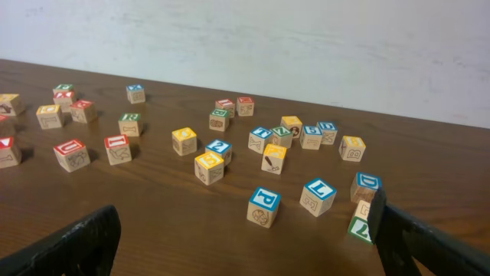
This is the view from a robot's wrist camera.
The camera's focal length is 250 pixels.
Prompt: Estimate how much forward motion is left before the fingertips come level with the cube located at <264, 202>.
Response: 6.2 inches

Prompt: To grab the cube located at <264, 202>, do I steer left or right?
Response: right

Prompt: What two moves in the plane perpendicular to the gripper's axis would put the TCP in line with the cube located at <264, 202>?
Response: 0.9 inches to the right, 4.5 inches down

